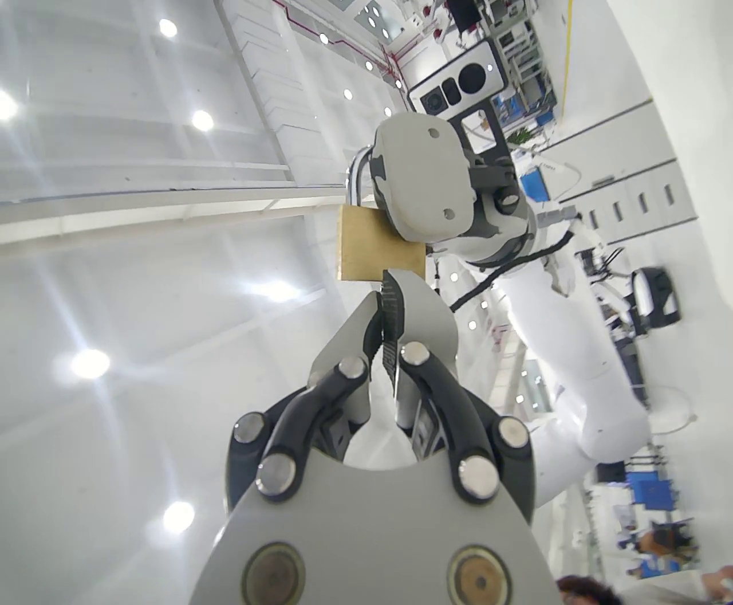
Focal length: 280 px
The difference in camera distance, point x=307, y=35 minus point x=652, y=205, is 300 cm.
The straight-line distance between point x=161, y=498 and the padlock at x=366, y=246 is 329 cm.
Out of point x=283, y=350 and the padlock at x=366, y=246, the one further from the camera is point x=283, y=350.
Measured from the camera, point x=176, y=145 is 289 cm away.
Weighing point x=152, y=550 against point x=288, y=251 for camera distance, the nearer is point x=152, y=550.
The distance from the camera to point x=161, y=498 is 218 cm.
